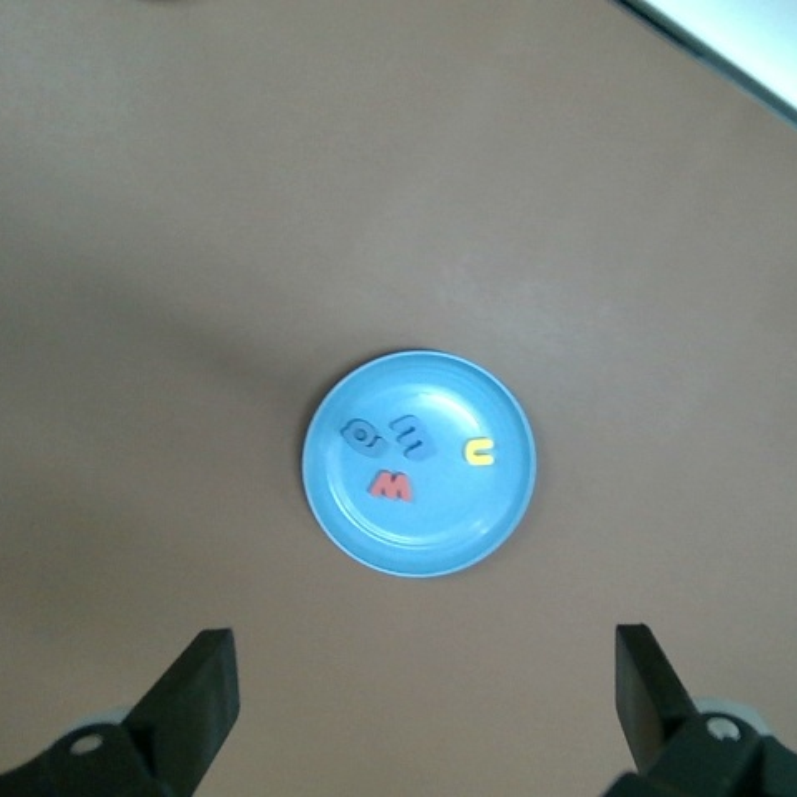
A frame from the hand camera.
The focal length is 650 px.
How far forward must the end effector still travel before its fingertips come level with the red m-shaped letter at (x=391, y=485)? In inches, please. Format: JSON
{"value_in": 16}
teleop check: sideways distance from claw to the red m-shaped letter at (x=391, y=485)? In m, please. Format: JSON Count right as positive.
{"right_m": -0.05}
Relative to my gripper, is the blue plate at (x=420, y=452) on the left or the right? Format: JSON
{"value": "left"}
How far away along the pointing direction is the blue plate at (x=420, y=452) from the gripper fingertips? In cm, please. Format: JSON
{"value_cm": 40}
